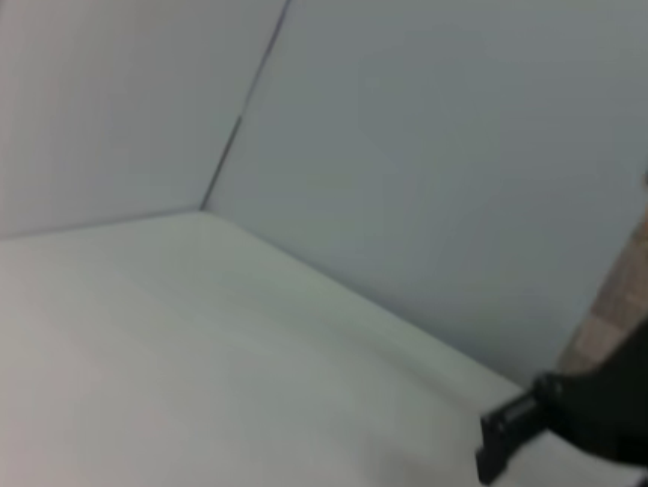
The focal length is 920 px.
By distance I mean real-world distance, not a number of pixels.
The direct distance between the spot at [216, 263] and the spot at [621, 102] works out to 38.4cm.
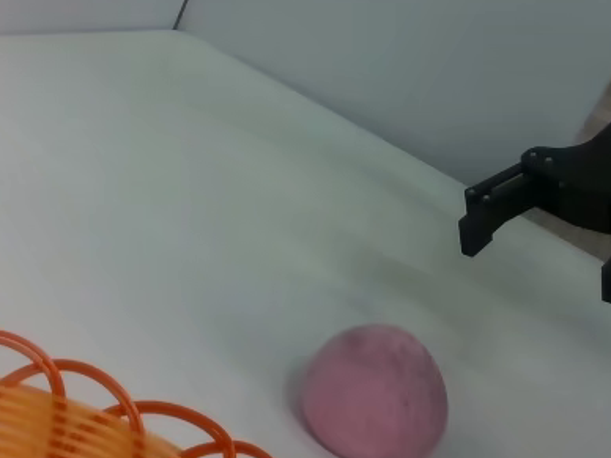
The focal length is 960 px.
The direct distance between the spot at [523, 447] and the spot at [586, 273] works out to 33.0cm.
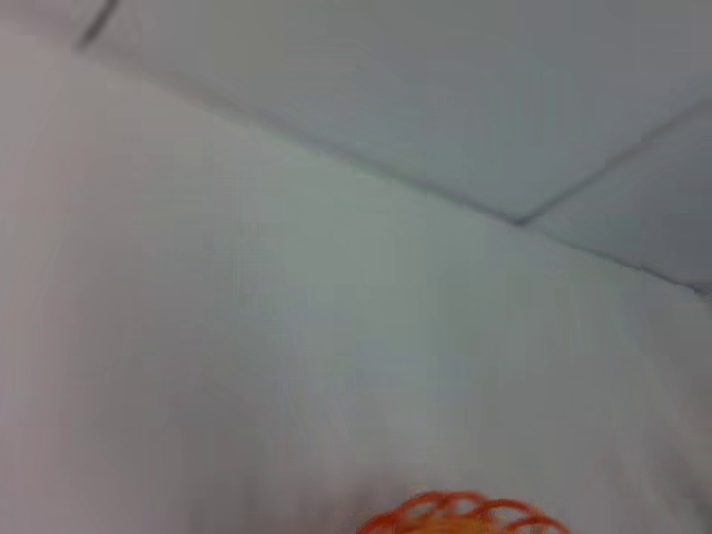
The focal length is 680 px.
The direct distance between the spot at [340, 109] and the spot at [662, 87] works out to 22.0cm.
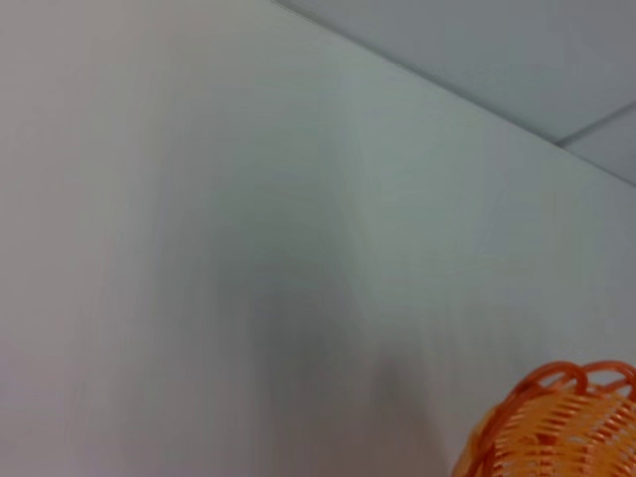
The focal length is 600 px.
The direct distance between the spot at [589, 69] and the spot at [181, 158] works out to 31.0cm.
